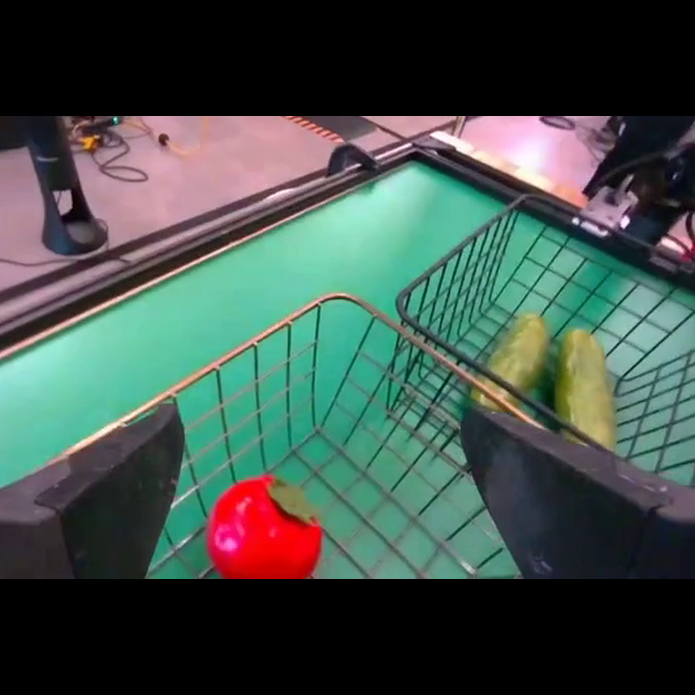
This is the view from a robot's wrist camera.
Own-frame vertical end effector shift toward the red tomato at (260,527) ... down
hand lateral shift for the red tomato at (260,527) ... 2.5 centimeters left
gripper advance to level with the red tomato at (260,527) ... 8.9 centimeters
